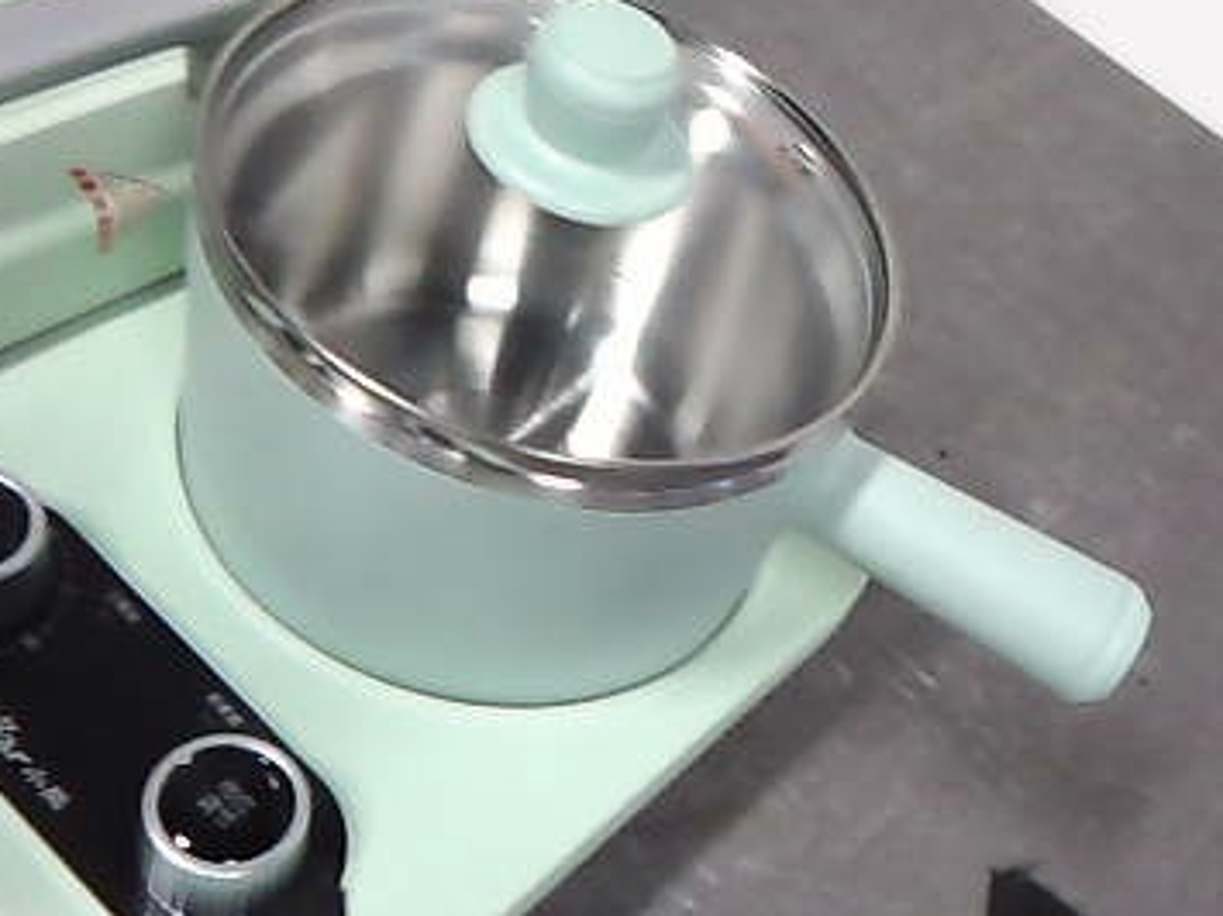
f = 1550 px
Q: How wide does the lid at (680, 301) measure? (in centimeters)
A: around 10.5 centimeters
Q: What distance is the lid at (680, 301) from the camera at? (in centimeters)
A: around 38.3 centimeters
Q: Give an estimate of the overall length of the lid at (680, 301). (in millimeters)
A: around 156 millimeters
